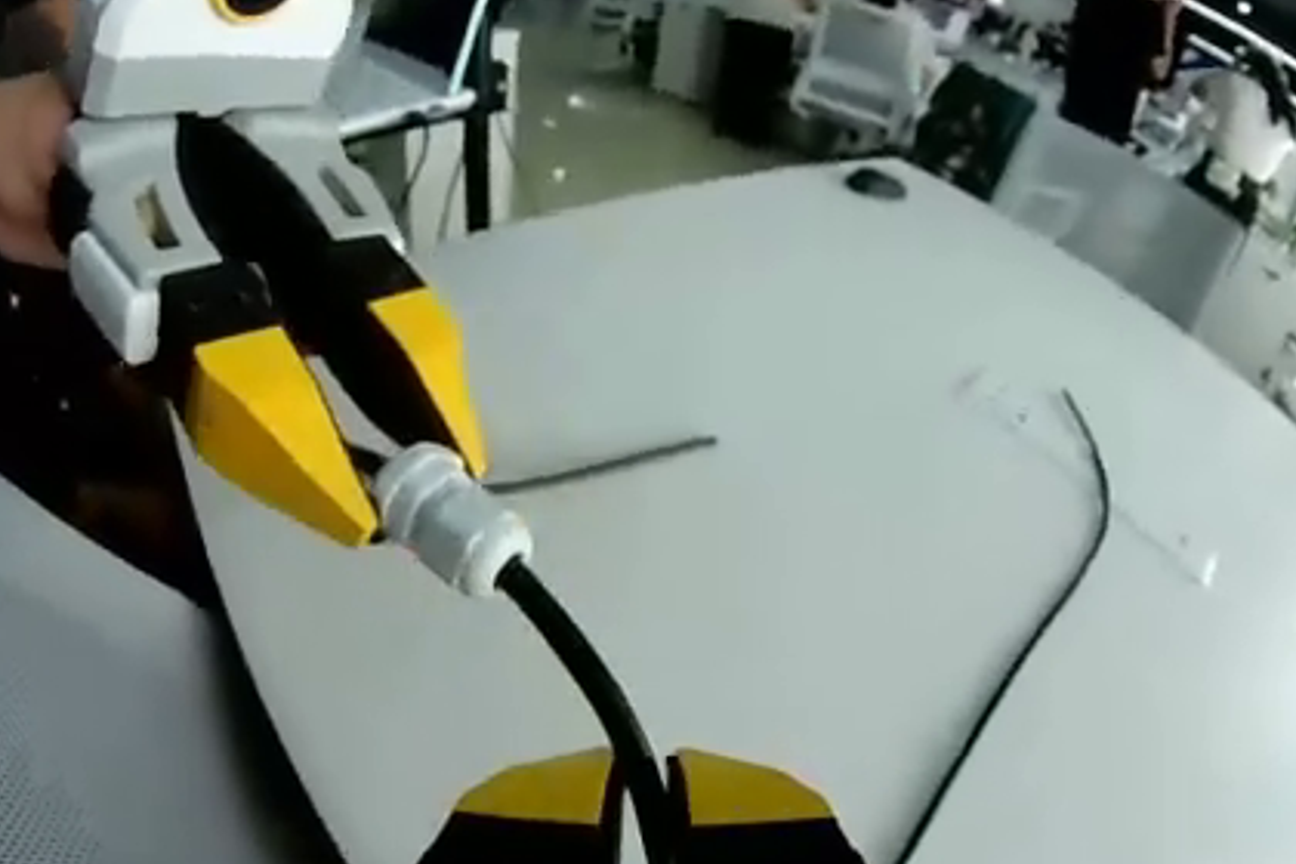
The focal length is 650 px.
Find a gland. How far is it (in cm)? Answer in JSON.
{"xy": [455, 519], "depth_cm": 12.1}
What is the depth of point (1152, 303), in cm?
81.2
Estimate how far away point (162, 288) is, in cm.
11.1
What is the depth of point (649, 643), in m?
0.337
